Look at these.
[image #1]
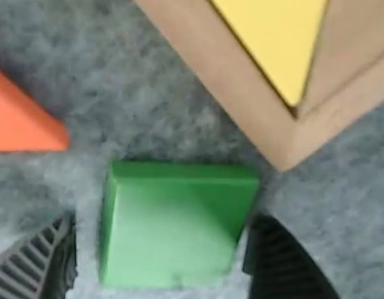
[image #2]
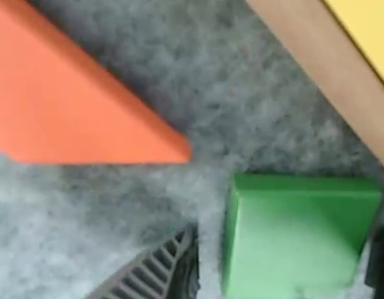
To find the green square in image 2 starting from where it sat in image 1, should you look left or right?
Right.
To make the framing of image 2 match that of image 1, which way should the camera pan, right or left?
Right.
